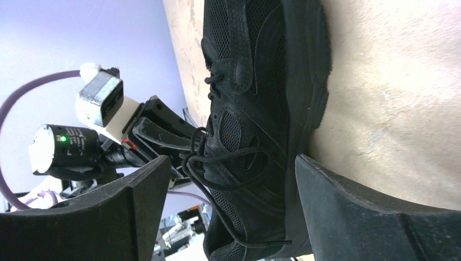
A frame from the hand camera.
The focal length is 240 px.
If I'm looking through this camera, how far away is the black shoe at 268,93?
6 inches.
